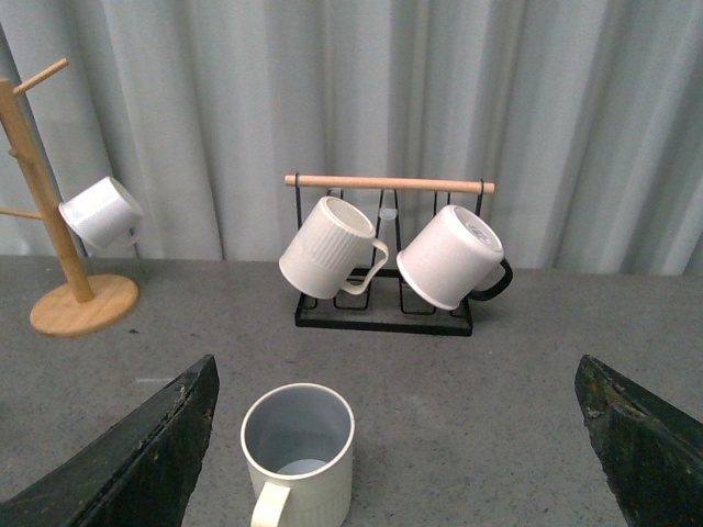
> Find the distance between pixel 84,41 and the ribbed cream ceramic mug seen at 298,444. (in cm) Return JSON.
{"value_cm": 56.7}
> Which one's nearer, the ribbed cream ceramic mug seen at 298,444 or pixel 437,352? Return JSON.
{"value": "ribbed cream ceramic mug seen at 298,444"}
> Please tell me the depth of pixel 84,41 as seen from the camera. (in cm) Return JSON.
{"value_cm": 55.9}
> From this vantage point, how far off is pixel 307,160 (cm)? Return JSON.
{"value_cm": 61.9}
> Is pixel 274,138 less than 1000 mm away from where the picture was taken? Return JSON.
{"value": true}
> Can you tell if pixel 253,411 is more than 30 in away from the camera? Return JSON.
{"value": false}
